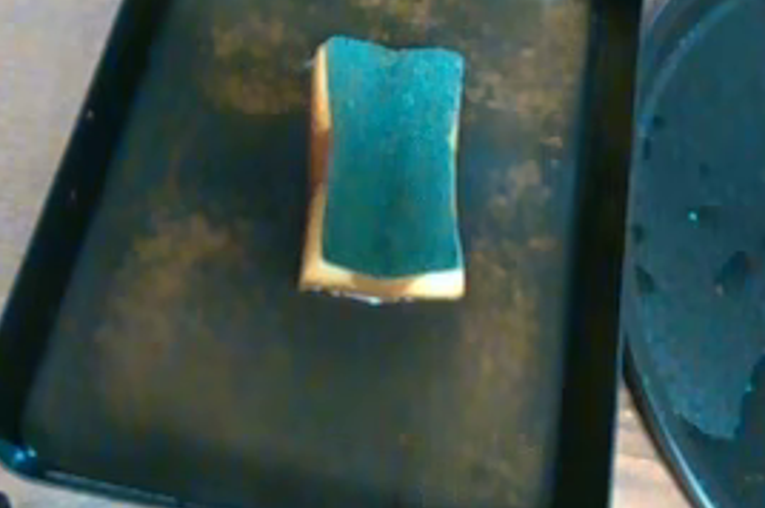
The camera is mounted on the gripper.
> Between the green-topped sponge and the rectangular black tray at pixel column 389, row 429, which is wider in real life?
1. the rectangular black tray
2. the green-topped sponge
1. the rectangular black tray
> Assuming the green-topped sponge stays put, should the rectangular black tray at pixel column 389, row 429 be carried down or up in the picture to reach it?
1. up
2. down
1. up
